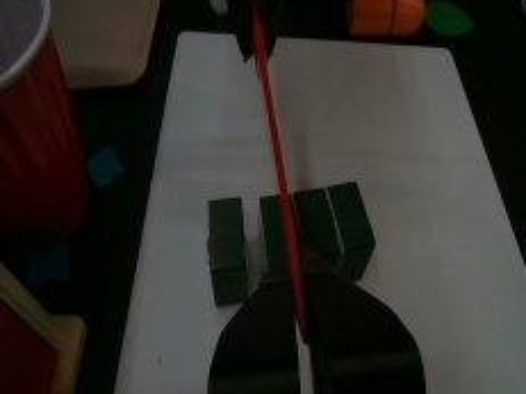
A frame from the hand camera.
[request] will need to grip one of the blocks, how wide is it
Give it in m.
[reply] 0.019 metres
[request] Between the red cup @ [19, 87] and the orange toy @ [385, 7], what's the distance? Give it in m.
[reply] 0.306 metres
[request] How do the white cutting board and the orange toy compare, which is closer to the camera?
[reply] the white cutting board
